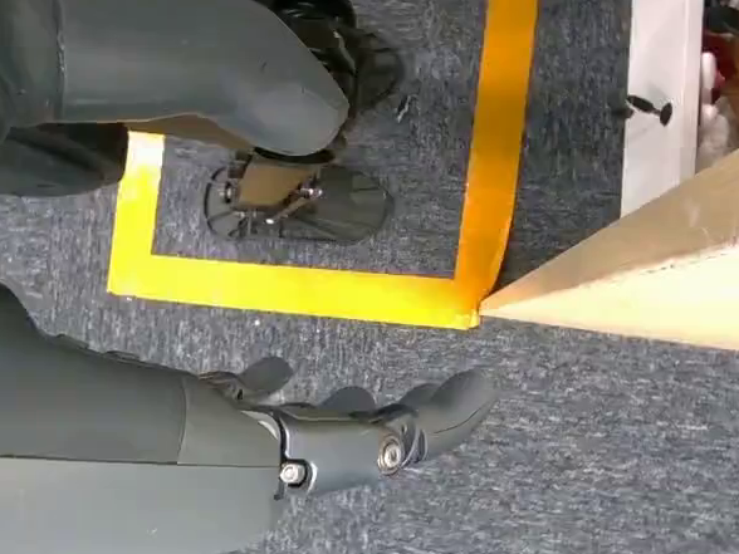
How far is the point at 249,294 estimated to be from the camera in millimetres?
752

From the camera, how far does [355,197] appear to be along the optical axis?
28.52 inches

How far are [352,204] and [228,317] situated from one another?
23.4cm

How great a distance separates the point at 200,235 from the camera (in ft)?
2.511

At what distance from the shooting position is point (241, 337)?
29.53 inches

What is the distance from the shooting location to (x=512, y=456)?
693 mm

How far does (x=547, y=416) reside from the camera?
2.265 ft

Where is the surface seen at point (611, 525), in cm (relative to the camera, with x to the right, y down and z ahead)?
(29.5, 30.5, 67.5)

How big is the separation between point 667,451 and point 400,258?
0.404 meters

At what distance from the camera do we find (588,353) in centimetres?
68.8

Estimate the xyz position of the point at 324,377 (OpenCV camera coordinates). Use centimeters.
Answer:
(-6.1, 13.5, 73.1)

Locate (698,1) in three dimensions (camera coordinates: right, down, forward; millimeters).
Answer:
(324, -272, 542)

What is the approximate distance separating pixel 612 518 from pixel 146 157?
2.588 ft

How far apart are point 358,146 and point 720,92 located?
0.419 m

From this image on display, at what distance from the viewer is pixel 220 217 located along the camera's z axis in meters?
0.760

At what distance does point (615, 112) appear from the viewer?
0.649m

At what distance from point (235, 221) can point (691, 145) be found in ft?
1.814

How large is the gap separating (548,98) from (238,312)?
50.4 centimetres
